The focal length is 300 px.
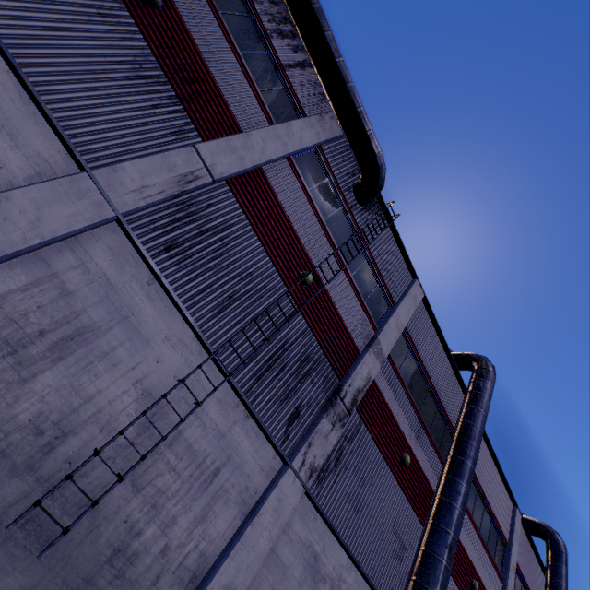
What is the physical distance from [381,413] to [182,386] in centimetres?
752

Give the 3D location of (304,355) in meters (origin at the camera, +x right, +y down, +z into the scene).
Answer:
(0.29, 1.80, 8.79)

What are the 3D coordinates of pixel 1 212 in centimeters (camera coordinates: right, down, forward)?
(-472, -133, 474)

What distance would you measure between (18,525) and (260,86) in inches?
464

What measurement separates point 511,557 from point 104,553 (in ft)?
68.9

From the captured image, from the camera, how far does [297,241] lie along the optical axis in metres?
9.33

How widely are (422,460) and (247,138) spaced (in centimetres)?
1356

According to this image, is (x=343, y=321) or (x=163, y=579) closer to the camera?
(x=163, y=579)

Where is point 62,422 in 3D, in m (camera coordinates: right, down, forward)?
(-3.94, 2.16, 4.99)

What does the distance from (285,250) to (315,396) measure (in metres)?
4.50

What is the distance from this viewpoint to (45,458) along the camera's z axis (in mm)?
4789

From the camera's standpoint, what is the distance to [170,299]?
645cm

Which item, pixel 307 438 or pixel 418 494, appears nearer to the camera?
pixel 307 438

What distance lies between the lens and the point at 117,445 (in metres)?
5.45

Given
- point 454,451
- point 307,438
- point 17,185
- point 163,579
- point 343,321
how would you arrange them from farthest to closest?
point 454,451 → point 343,321 → point 307,438 → point 163,579 → point 17,185

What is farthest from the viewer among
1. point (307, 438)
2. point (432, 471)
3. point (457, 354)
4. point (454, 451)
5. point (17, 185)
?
point (457, 354)

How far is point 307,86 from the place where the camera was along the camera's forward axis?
10.9 metres

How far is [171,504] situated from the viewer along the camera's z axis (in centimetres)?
588

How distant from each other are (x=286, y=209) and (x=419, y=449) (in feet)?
35.8

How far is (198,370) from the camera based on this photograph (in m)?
6.65

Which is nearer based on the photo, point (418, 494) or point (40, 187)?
point (40, 187)

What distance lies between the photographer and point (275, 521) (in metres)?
7.08

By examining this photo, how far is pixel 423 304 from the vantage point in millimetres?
14320
